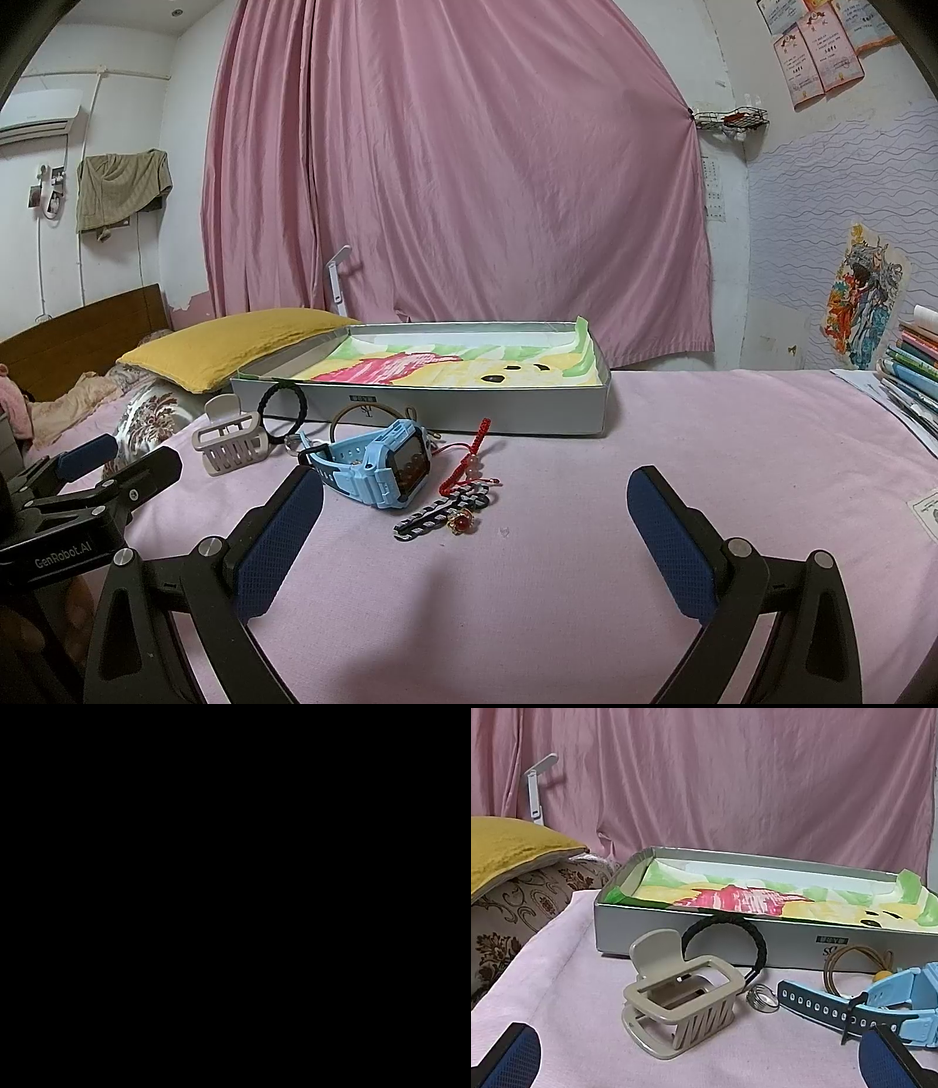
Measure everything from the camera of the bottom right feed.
Operator: How far into the scene is the surface at (498, 810), counting from the camera in cm?
Robot: 139.6 centimeters
Operator: From where this photo was taken, how far away is the surface at (625, 934) in cm?
Robot: 25.7 centimeters
Operator: How far from the camera would you say the surface at (506, 878) is in cm?
Robot: 57.2 centimeters
Operator: Which sits closer to the camera, the surface at (904, 752) or the surface at (890, 958), in this frame?
Robot: the surface at (890, 958)
Operator: What's the depth of the surface at (845, 960) in this frame in cm?
Robot: 25.9 centimeters
Operator: The surface at (904, 752) and the surface at (890, 958): distance in cm?
Robot: 134.3 centimeters
